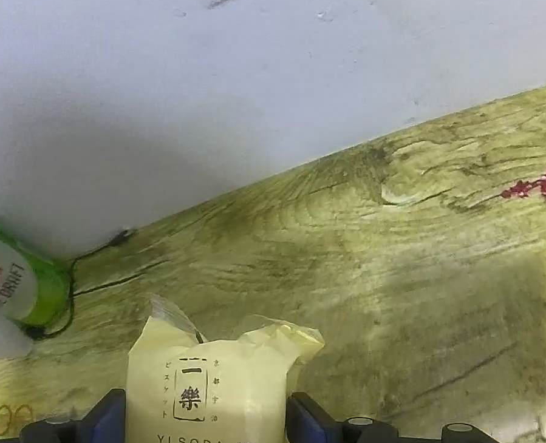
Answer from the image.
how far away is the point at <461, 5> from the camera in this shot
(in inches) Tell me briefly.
About 8.7 in from the camera.
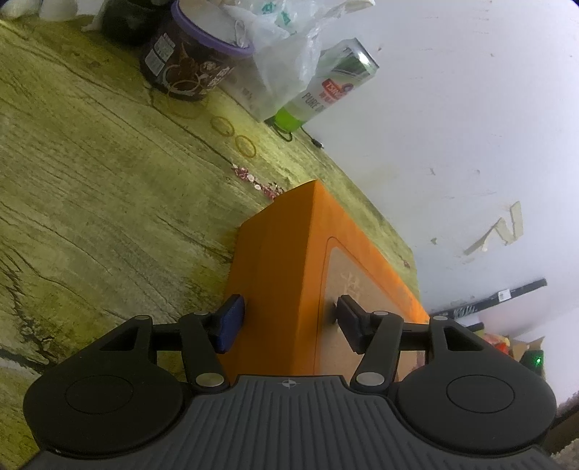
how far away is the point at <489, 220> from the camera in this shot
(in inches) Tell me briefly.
About 21.0 in from the camera.
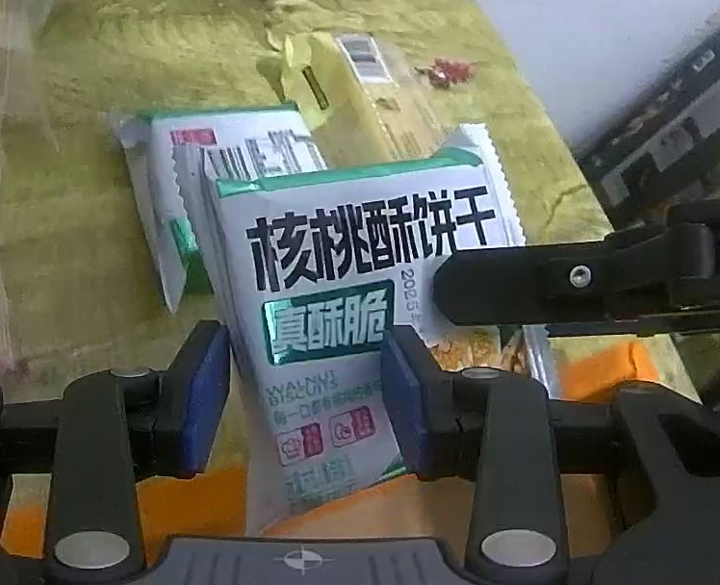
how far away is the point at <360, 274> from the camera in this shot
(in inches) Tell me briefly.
About 6.2 in from the camera.
